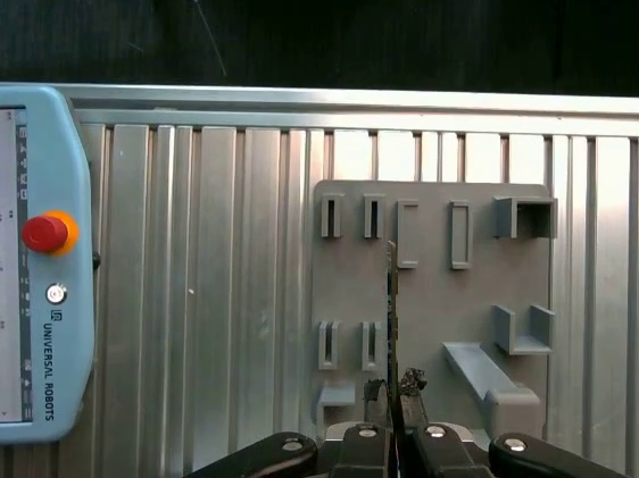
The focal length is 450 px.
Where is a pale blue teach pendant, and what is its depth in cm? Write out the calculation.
Pixel: (40, 275)
Edges: (47, 86), (47, 441)
Size in the image = 441 - 86 = 355 px
True size ~ 28.9 cm
Distance = focal length * true size / size in the image = 450 * 28.9 / 355 = 36.6 cm
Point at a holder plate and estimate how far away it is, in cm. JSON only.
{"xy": [455, 320], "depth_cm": 39.5}
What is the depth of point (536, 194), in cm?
39.9
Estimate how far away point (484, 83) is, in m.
1.206
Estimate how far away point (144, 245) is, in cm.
39.9
